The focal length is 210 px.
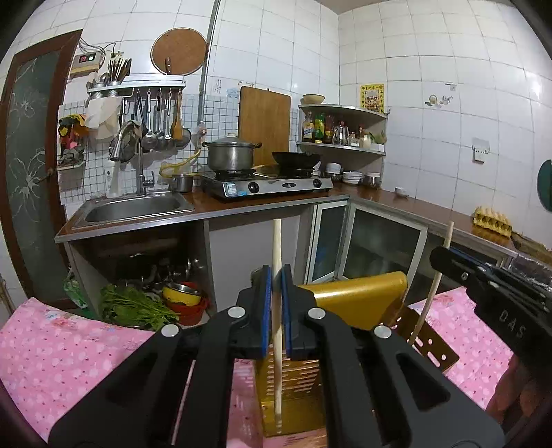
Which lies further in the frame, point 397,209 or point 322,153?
point 322,153

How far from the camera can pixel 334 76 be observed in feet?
5.65

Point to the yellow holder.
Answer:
(359, 299)

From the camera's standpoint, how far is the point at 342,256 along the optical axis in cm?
141.9

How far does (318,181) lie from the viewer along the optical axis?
48.08 inches

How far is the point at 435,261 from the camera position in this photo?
0.428 ft

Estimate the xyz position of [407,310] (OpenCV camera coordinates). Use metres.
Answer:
(0.118, 0.082, 0.152)

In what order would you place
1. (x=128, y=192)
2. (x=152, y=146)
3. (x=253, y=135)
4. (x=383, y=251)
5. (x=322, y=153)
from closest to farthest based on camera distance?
(x=152, y=146) < (x=128, y=192) < (x=383, y=251) < (x=253, y=135) < (x=322, y=153)

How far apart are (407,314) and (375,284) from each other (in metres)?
0.06

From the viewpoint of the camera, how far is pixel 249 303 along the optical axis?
0.09 meters

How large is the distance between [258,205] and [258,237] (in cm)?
20.8

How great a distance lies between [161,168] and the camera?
42.20 inches

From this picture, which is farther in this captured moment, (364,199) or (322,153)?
(322,153)

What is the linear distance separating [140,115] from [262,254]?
1.04 metres

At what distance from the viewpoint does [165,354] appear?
5.1cm

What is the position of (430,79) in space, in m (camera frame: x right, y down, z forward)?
(1.223, -1.105, 1.063)

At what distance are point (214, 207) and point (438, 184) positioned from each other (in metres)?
1.55

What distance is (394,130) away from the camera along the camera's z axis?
1468 mm
